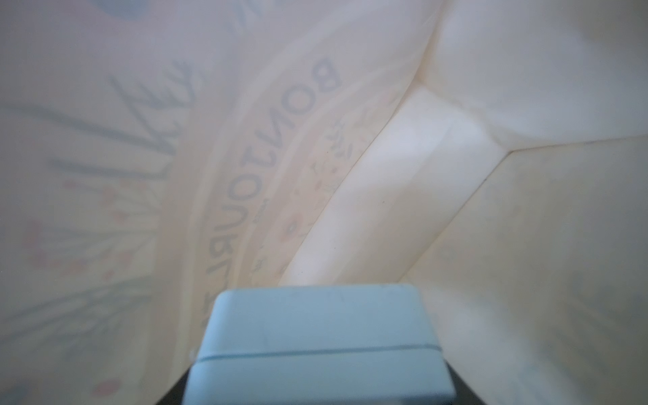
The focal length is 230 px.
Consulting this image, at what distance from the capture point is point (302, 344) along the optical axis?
58mm

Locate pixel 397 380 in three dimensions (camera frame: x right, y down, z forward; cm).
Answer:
(1.8, 3.9, 5.3)

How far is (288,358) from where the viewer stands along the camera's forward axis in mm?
56

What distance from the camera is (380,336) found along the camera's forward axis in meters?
0.060

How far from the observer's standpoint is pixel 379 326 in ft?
0.201

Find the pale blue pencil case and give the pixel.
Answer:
(315,343)

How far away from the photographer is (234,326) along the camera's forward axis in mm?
62

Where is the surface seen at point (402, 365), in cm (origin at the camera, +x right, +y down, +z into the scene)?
(2.0, 3.7, 5.5)

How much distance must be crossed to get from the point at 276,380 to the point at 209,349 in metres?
0.019

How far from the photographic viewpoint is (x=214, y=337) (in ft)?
0.196

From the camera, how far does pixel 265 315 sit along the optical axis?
0.064 metres

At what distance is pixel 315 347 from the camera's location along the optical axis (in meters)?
0.058
